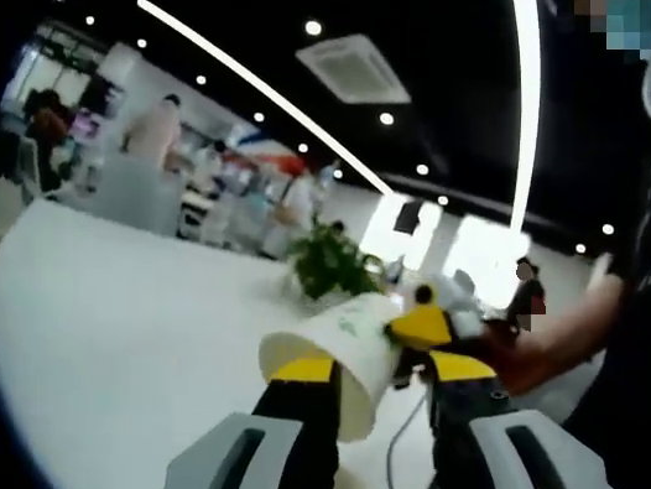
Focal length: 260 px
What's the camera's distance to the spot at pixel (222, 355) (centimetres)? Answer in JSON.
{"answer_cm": 44.3}

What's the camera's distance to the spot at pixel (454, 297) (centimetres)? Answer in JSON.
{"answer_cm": 23.9}

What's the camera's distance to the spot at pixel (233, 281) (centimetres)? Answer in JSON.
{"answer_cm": 88.5}

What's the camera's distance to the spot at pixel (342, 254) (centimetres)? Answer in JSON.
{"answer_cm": 87.6}

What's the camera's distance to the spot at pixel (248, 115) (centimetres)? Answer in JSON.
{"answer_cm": 493.6}

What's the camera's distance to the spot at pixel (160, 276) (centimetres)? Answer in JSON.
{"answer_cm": 62.8}

